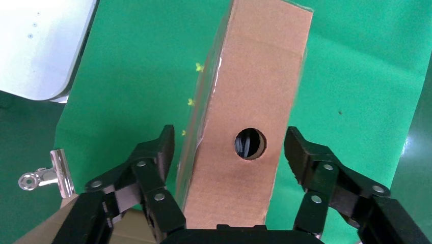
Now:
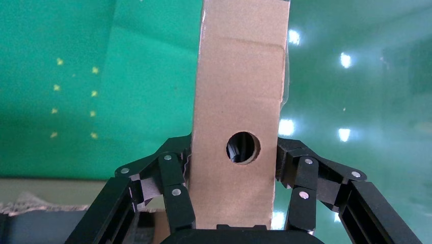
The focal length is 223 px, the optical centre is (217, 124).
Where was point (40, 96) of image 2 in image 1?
[168, 112]
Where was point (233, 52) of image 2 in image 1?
moved
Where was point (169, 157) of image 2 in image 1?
on the gripper
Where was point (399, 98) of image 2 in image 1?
out of view
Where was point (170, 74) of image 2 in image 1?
[337, 91]
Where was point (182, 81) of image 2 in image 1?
[352, 101]
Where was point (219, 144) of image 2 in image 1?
moved
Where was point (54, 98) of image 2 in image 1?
[183, 115]
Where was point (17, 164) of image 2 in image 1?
hidden
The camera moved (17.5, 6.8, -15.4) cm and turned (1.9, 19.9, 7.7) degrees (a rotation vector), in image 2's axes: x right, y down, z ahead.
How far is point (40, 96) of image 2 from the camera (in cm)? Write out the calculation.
In image 1: (168, 112)
Lens distortion: small
Without the rotation = (168, 112) rotated by (-1.9, -19.9, -7.7) degrees = (75, 132)
Parallax in y = 132 − 96 = 36 px
Pixels from centre = 132 − 124 = 8 px
Depth = (focal length × move down − pixels from centre × move ahead) ÷ parallax = (223 × 6.8 − 8 × (-15.4)) ÷ 36 = (1516.4 − (-123.2)) ÷ 36 = 1639.6 ÷ 36 = 45.5 cm
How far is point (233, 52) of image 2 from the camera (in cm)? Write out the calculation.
In image 1: it moved, so can't triangulate
Depth ≈ 12.6 cm
